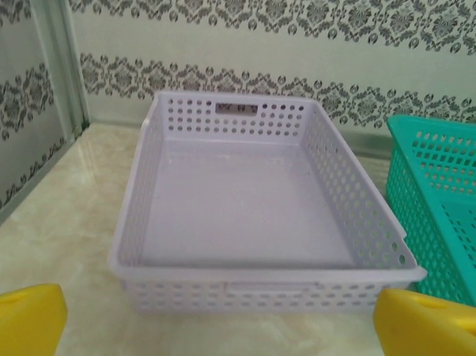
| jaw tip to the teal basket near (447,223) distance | 249 millimetres |
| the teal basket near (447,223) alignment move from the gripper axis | right 189 millimetres; down 66 millimetres |
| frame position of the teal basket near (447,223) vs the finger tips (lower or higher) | higher |
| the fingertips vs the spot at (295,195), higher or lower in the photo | lower |
